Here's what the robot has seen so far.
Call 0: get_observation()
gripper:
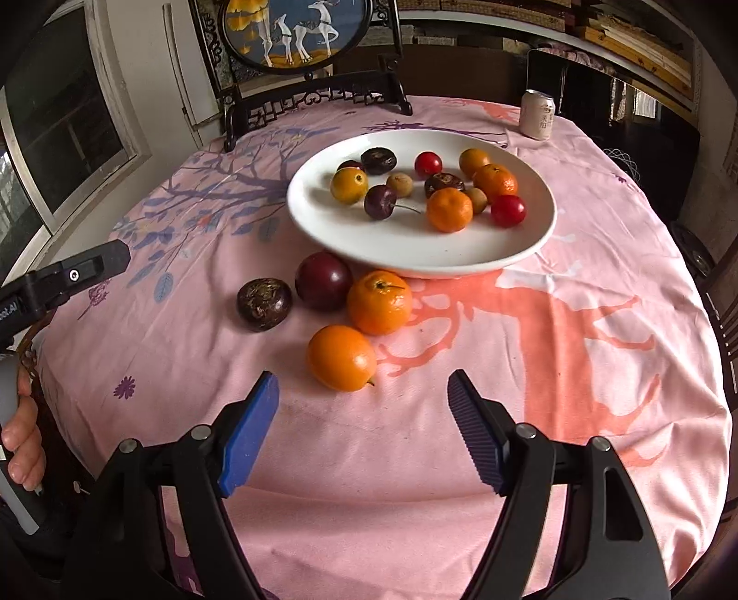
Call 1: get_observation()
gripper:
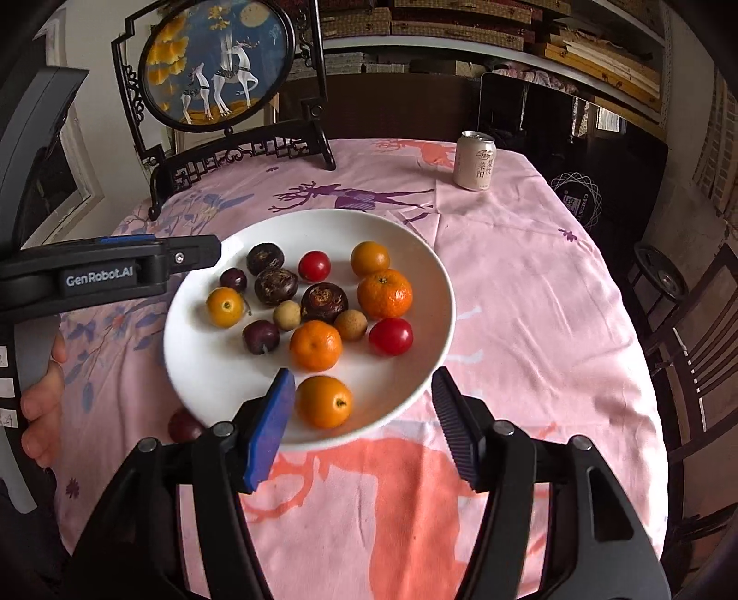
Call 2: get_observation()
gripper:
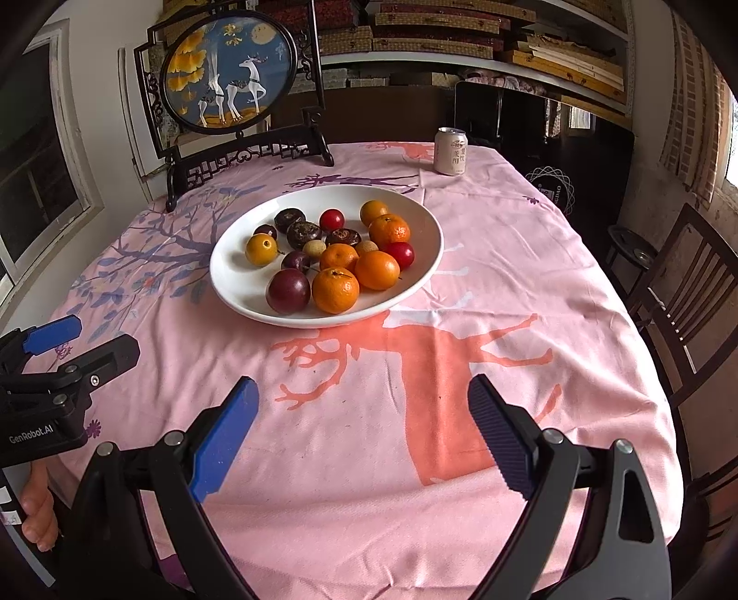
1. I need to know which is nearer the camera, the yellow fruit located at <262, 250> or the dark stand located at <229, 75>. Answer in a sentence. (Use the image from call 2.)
Of the yellow fruit located at <262, 250> and the dark stand located at <229, 75>, the camera is closer to the yellow fruit.
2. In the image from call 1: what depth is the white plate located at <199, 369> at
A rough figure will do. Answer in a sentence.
From where the picture was taken, the white plate located at <199, 369> is about 8 inches away.
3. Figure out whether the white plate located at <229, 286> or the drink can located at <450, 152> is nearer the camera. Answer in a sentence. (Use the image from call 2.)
Between the drink can located at <450, 152> and the white plate located at <229, 286>, the one that comes first in depth is the white plate.
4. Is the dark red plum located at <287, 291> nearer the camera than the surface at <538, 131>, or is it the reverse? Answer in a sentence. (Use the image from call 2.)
Of the dark red plum located at <287, 291> and the surface at <538, 131>, the shallower in depth is the dark red plum located at <287, 291>.
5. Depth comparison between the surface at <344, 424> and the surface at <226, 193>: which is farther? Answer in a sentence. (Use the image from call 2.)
Of the two, the surface at <344, 424> and the surface at <226, 193>, the farther is the surface at <226, 193>.
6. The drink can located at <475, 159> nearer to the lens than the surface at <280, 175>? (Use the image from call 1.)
Yep
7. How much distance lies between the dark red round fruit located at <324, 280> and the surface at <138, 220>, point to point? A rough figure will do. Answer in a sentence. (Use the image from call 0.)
The surface at <138, 220> lies at a distance from the dark red round fruit located at <324, 280> of about 16 inches.
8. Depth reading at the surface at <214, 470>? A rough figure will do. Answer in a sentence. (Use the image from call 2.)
The camera is separated from the surface at <214, 470> by 3 inches.
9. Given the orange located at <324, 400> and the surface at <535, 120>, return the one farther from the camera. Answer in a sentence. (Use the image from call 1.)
Depth comparison of the orange located at <324, 400> and the surface at <535, 120>: the farther is the surface at <535, 120>.
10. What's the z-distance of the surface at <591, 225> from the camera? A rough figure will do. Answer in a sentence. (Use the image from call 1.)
The surface at <591, 225> sits 37 inches from the camera.
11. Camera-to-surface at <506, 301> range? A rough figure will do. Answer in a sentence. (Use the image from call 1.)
In camera coordinates, the surface at <506, 301> has a depth of 10 inches.
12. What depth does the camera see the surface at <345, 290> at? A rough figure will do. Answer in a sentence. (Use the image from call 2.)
From the look of it, the surface at <345, 290> is 9 inches from the camera.
